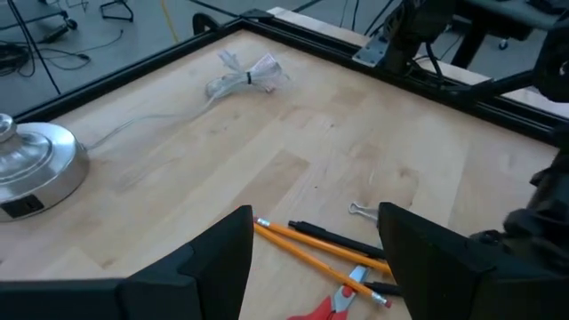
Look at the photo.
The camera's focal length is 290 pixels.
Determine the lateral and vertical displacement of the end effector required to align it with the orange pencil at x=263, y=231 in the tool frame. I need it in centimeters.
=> 3.6 centimeters to the left and 12.5 centimeters down
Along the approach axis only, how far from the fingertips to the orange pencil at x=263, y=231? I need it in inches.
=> 7.0 inches
